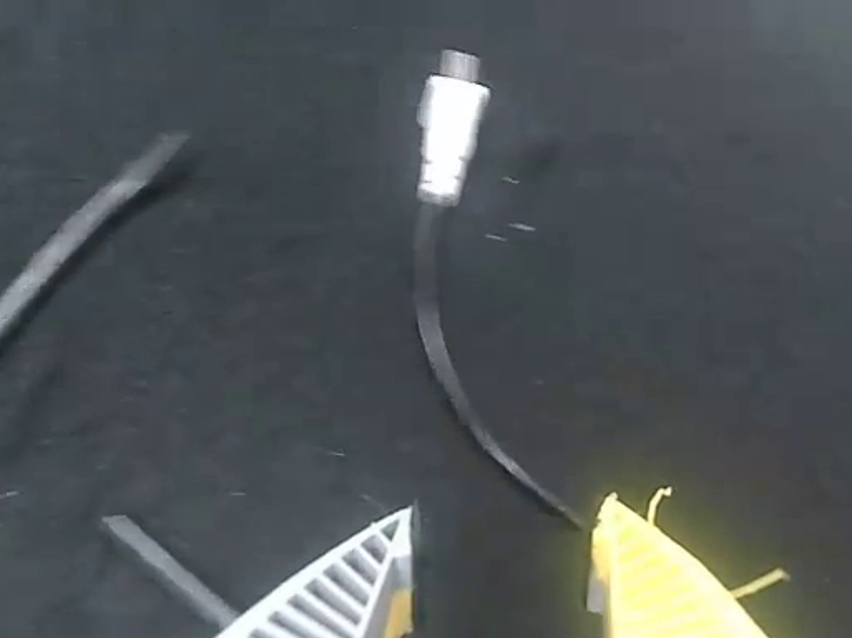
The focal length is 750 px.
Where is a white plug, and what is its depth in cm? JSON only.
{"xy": [454, 100], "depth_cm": 26.5}
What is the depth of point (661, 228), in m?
0.271
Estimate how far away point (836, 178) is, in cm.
30.9
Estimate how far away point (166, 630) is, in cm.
17.2
